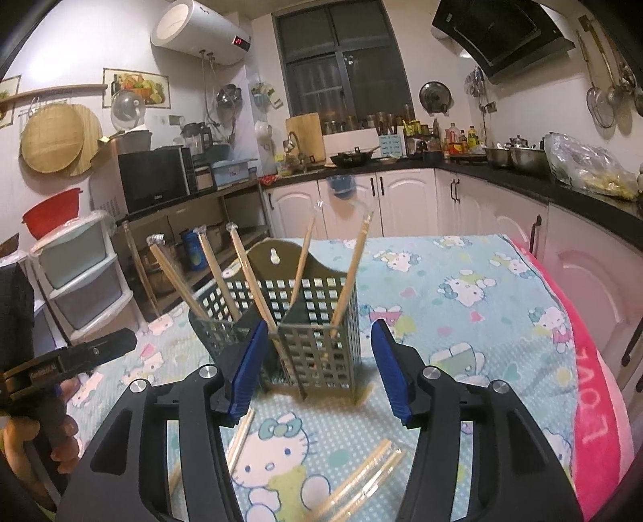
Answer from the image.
Question: Which is the closer of the two, the surface at (x=512, y=266) or the surface at (x=198, y=141)?
Answer: The surface at (x=512, y=266)

Question: quick check: the surface at (x=304, y=141) or the surface at (x=426, y=143) closer to cam?
Answer: The surface at (x=426, y=143)

Question: how far away is the surface at (x=304, y=141) from the surface at (x=198, y=141)
Answer: Approx. 3.6 feet

Question: Kindly provide the distance between the surface at (x=512, y=266) and the surface at (x=433, y=209).
Answer: Approx. 4.2 feet

Question: What's the camera's distance to the surface at (x=433, y=209)?
Answer: Approx. 5.1 feet

